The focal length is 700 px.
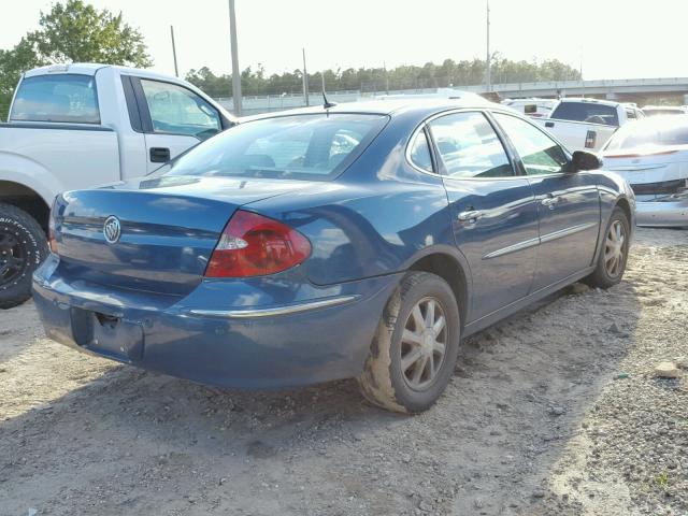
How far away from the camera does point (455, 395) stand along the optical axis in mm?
3740

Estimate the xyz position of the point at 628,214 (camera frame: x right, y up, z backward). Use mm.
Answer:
(2374, 364, -5871)

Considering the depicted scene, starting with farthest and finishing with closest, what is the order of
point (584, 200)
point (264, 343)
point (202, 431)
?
1. point (584, 200)
2. point (202, 431)
3. point (264, 343)

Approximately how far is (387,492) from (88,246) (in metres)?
1.74

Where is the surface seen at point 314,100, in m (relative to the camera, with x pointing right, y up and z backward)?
(-2.76, 14.71, -65.69)

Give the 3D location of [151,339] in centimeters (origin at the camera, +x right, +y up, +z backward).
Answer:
(-81, -34, -295)

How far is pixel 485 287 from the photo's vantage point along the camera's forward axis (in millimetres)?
3887

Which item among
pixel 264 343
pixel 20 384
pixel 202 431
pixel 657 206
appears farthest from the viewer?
pixel 657 206

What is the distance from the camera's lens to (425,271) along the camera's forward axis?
3537 mm

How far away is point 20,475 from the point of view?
2.96m

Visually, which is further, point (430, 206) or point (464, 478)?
point (430, 206)

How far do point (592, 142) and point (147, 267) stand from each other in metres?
12.8

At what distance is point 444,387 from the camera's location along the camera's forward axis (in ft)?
12.0

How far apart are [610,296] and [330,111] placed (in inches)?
113

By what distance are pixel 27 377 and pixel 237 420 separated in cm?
146

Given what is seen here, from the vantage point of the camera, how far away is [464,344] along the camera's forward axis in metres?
4.55

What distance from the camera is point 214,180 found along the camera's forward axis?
3.44 metres

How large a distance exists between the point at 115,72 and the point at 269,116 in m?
2.55

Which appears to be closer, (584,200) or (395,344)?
(395,344)

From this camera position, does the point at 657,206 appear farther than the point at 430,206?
Yes

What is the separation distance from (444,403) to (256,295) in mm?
1334

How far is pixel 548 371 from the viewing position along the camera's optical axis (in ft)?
13.3

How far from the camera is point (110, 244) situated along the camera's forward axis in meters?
3.15
